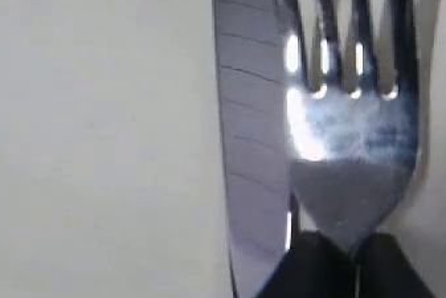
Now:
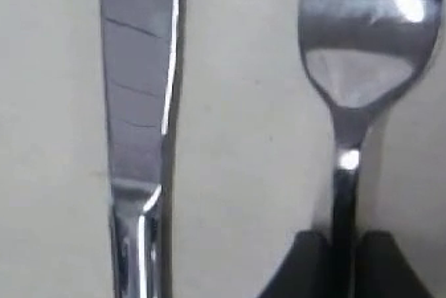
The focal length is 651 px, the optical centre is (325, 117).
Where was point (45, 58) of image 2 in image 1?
[176, 203]
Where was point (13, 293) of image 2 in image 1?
out of view
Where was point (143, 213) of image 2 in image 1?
out of view
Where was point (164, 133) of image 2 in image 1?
hidden
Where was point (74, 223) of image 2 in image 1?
out of view
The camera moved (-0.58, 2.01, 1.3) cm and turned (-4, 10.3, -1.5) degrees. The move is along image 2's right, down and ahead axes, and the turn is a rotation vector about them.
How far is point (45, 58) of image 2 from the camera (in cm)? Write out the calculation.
Match in image 1: (176, 203)
Lens distortion: small
Without the rotation = (176, 203) rotated by (4, -10.3, 1.5) degrees = (46, 155)
Shift in y = 155 - 58 = 97 px
Pixels from centre = 155 - 117 = 38 px
Depth = (focal length · move down - pixels from centre · move ahead) / shift = (651 · 2.01 - 38 · 1.3) / 97 = (1308.51 - 49.4) / 97 = 1259.11 / 97 = 13.0 cm
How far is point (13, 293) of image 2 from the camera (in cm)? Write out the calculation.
Match in image 1: out of view, so can't triangulate
Estimated depth ≈ 14.7 cm
